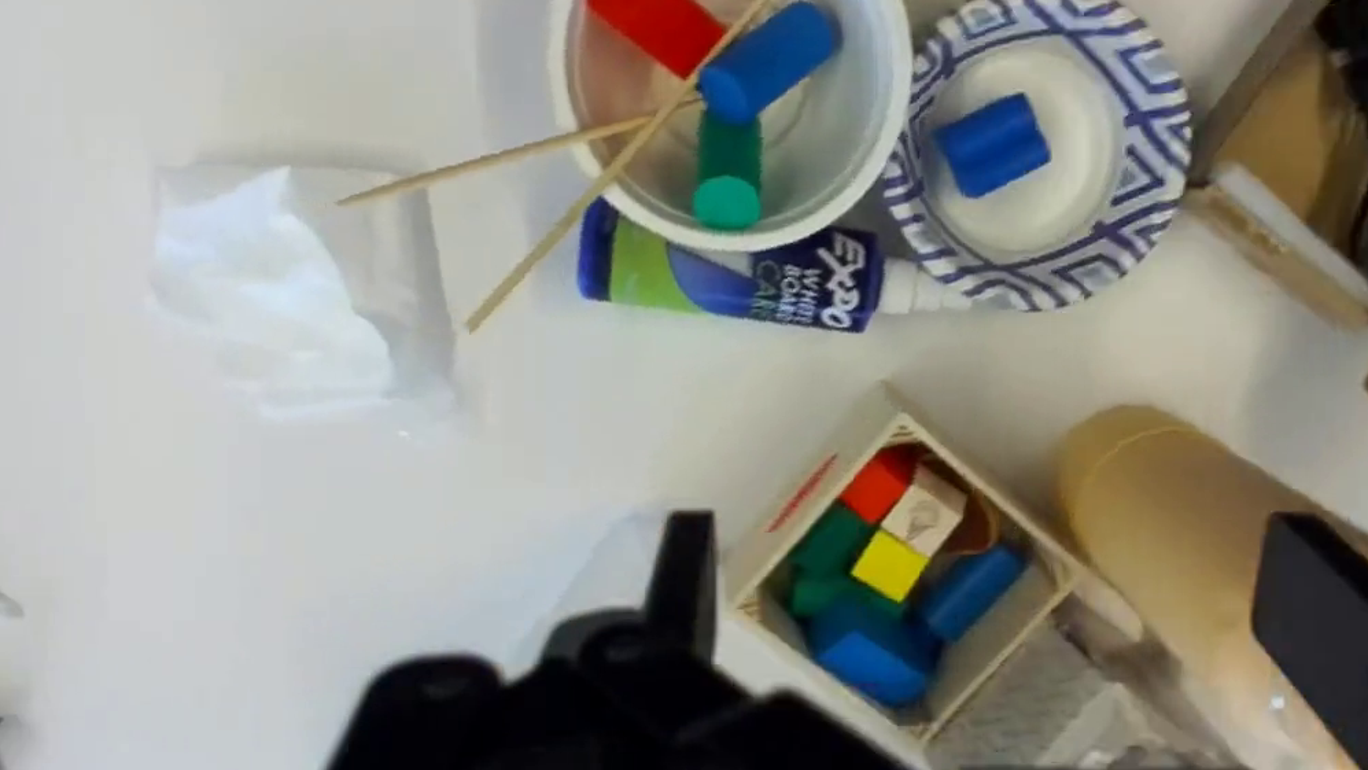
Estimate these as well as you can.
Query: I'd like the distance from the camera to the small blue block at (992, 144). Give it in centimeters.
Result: The small blue block at (992, 144) sits about 48.8 cm away.
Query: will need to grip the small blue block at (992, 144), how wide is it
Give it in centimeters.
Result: About 4.7 cm across.
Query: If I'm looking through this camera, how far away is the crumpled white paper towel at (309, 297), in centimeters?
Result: It's 49.4 cm away.
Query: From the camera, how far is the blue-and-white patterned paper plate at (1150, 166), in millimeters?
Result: The depth is 504 mm.
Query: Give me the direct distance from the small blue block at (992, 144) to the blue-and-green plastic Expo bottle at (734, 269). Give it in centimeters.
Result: Close to 14.0 cm.
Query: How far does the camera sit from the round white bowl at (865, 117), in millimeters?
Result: The camera is 465 mm from the round white bowl at (865, 117).
